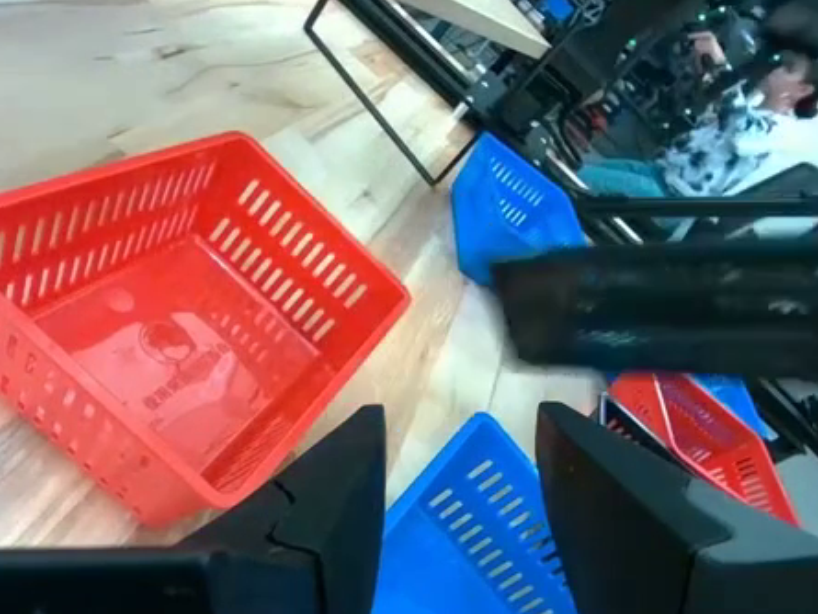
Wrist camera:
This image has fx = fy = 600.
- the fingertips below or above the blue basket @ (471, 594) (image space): above
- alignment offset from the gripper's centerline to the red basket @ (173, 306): 11.6 centimeters to the left, 2.7 centimeters down
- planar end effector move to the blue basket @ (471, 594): 1.9 centimeters to the right, 15.4 centimeters down
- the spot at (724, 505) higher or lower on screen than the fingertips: lower
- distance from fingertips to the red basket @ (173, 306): 19.8 centimeters
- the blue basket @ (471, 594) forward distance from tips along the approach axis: 12.0 centimeters
